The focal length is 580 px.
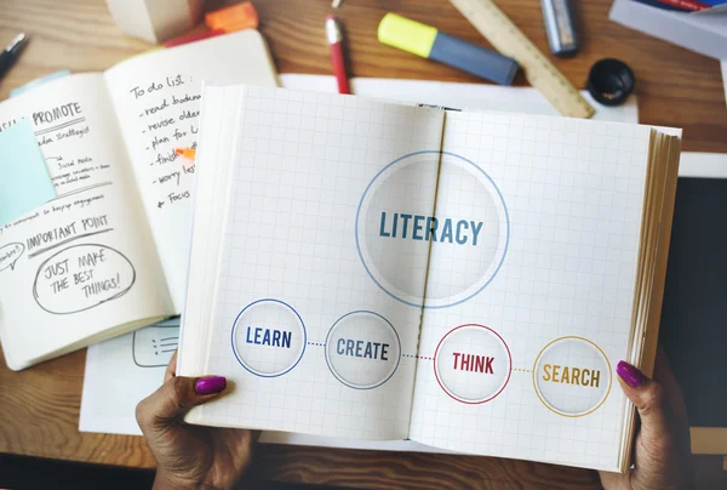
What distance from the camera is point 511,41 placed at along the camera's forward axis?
2.27ft

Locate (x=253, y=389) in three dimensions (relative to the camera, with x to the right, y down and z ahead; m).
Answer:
(-0.10, 0.13, 0.51)

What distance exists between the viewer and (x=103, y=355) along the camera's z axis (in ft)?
2.21

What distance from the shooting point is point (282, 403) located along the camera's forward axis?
1.68 feet

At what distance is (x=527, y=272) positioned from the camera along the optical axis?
0.51 meters

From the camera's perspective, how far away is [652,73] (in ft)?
2.29

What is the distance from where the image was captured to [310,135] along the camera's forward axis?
506mm

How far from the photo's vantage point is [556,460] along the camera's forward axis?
51cm

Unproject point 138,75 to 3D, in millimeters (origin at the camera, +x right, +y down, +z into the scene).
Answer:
(-261, -196, 669)

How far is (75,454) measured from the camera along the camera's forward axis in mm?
667

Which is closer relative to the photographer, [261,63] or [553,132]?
[553,132]

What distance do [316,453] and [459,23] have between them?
1.78 feet

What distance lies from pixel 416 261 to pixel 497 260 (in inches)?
2.8

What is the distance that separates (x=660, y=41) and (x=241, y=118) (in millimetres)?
525

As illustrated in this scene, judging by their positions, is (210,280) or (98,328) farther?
(98,328)

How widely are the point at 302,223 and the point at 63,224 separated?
319mm

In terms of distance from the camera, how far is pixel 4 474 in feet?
2.63

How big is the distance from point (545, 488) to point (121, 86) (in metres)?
0.68

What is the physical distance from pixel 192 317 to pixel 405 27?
0.42 metres

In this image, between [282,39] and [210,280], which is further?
[282,39]

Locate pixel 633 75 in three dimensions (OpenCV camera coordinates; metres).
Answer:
(0.32, -0.20, 0.68)
